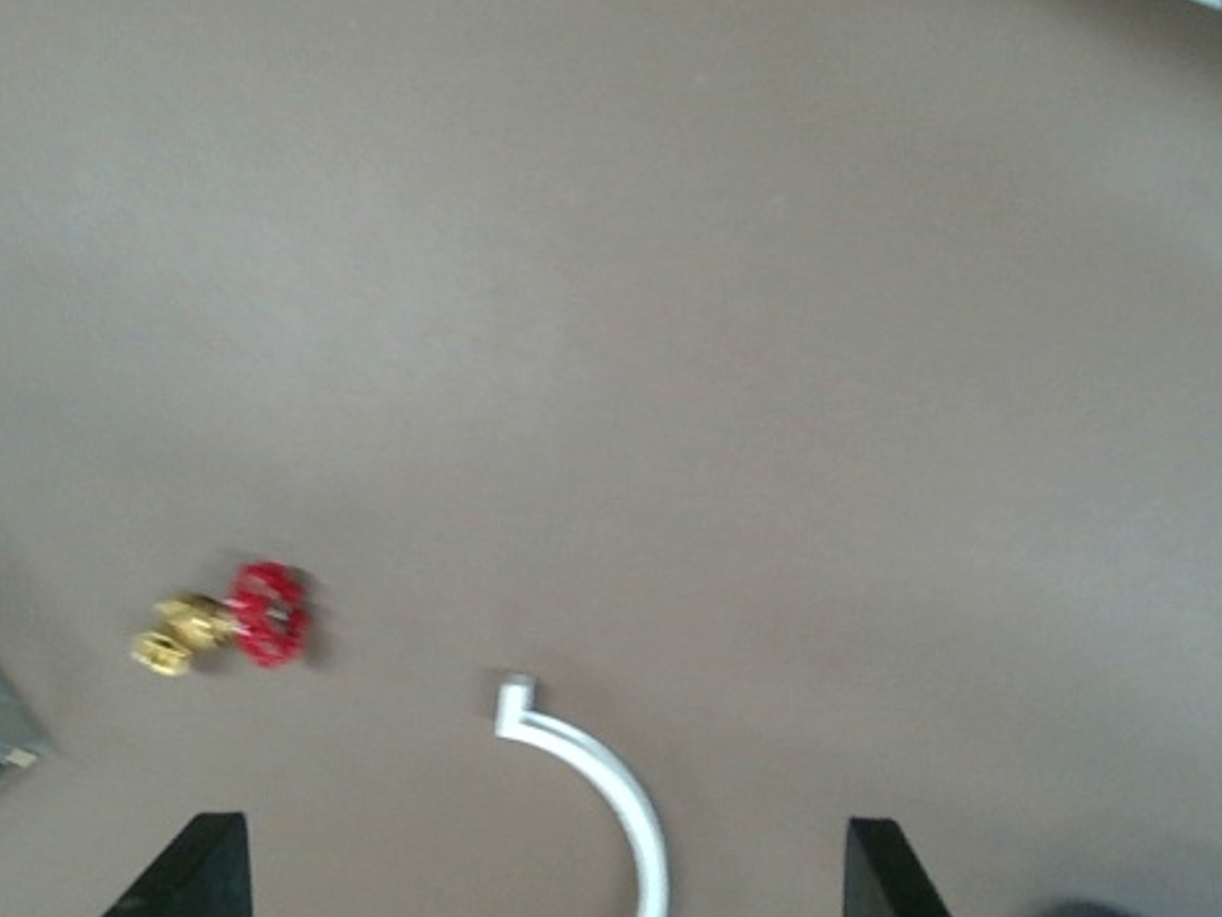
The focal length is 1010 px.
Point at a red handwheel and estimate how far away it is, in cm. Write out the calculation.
Location: (269, 595)
Edge pixels: (257, 564), (282, 663)
Apparent size = sqrt((282 - 257)**2 + (663 - 564)**2) = 102 px
Physical size ~ 4.8 cm
Depth = focal length * physical size / apparent size = 1010 * 4.8 / 102 = 47.5 cm
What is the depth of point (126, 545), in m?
0.519
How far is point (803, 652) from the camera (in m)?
0.493
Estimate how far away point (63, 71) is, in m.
0.514
